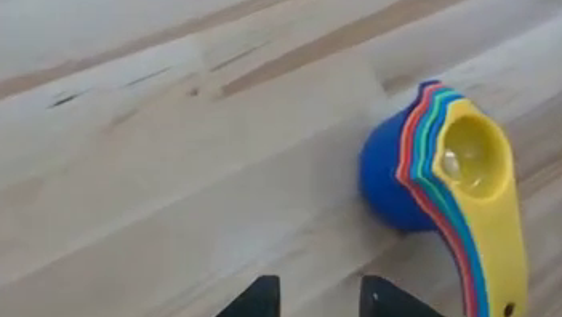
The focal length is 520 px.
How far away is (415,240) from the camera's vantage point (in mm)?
357

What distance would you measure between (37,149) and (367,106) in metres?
0.213

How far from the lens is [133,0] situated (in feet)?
1.040

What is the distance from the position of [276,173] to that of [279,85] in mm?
59

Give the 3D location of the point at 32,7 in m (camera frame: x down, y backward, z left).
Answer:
(-0.082, -0.292, 0.136)

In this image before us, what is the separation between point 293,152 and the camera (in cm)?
33.6

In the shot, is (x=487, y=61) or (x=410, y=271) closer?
(x=410, y=271)

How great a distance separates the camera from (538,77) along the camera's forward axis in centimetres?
44.6

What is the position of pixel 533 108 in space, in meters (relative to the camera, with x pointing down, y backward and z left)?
(-0.041, -0.435, -0.210)

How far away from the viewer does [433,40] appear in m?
0.406

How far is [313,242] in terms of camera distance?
32.7 cm

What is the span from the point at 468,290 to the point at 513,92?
0.198 m

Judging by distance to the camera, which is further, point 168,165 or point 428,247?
point 428,247

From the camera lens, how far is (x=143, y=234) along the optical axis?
0.940 feet

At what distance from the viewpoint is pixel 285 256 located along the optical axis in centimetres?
31.7

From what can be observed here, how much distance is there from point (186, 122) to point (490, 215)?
18.4cm

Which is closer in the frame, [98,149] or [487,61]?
[98,149]

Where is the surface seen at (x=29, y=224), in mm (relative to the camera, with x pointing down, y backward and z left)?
(35, -265, 130)

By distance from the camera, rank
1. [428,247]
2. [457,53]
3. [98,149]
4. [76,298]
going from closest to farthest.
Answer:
[76,298]
[98,149]
[428,247]
[457,53]

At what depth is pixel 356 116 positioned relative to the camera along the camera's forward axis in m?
0.362

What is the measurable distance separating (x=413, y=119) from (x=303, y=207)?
3.39 inches

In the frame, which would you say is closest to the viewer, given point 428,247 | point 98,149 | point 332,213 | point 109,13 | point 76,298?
point 76,298

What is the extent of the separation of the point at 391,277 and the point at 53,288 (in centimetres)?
20.9
